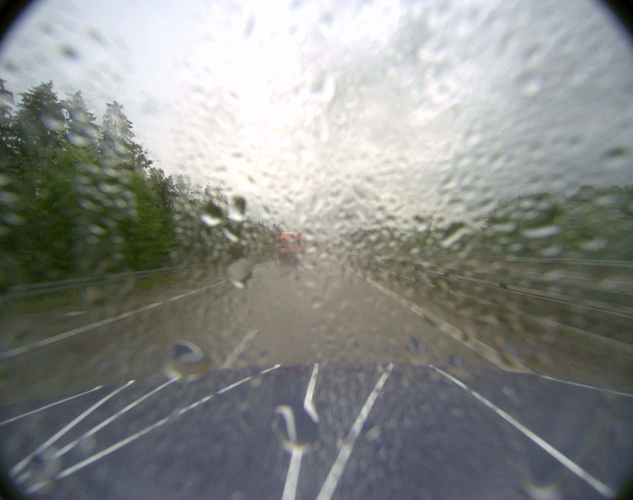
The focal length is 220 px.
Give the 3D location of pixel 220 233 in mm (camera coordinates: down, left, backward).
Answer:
(-2234, 11190, -25513)

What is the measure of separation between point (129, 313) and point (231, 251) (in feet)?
75.4

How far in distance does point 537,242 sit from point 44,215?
32.7m

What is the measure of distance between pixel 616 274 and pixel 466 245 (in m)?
18.2

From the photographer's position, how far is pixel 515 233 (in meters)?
21.4

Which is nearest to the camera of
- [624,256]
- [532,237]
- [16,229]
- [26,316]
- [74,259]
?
[26,316]

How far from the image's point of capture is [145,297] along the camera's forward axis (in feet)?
28.1

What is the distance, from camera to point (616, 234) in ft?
47.7

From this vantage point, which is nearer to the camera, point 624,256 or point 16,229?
point 16,229

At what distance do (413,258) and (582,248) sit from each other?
21974 millimetres

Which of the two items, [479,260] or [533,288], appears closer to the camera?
[533,288]

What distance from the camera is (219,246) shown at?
2740 cm

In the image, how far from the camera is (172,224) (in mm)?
16696

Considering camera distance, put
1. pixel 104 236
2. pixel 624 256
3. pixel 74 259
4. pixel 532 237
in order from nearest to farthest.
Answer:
pixel 74 259
pixel 104 236
pixel 624 256
pixel 532 237

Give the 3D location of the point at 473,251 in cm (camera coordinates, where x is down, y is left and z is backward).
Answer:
(-11, -1952, -2787)

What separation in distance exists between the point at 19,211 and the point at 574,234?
3139 cm

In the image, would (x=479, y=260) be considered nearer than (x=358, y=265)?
No

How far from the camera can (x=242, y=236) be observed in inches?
1328

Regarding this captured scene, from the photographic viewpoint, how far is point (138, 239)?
12.1 meters

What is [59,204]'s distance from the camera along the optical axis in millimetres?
9062

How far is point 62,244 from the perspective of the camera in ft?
31.7

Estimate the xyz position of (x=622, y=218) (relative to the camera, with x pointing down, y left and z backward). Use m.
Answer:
(-2.30, -20.59, -15.02)

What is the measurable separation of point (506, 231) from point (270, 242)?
42.0m
